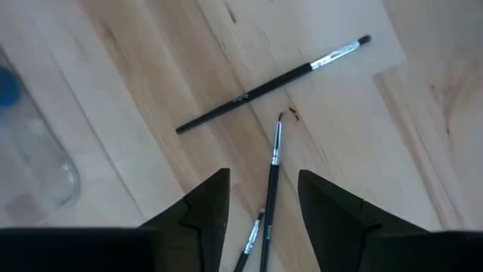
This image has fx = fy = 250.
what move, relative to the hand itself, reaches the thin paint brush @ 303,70 2.8cm to the right, 4.1cm up, 6.4cm forward
